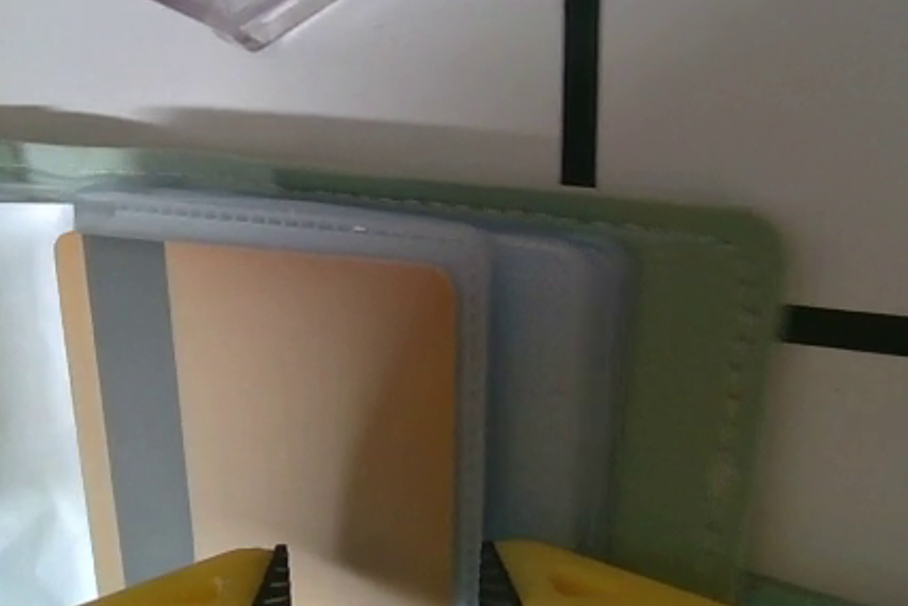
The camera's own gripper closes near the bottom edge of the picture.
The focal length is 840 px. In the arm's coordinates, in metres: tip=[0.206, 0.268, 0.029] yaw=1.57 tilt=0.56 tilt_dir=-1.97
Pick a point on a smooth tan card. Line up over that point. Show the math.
Smooth tan card: pixel (316, 359)
Where the gripper would land: (396, 576)
Offset right in the picture: about -0.009 m
Offset up in the picture: about 0.025 m
Picture right, in the arm's axes = (cos(yaw), sin(yaw)) = (cos(1.57), sin(1.57)) = (0.001, 1.000)
Picture up, in the arm's axes = (-sin(yaw), cos(yaw)) = (-1.000, 0.001)
Move = offset right * picture right + offset up * picture up = -0.009 * (0.001, 1.000) + 0.025 * (-1.000, 0.001) = (-0.025, -0.009) m
New position = tip + move = (0.206, 0.268) + (-0.025, -0.009) = (0.181, 0.259) m
Distance to move = sqrt((-0.025)^2 + (-0.009)^2) = 0.027 m
Already lined up (within 0.02 m)? 0.027 >= 0.02, so no
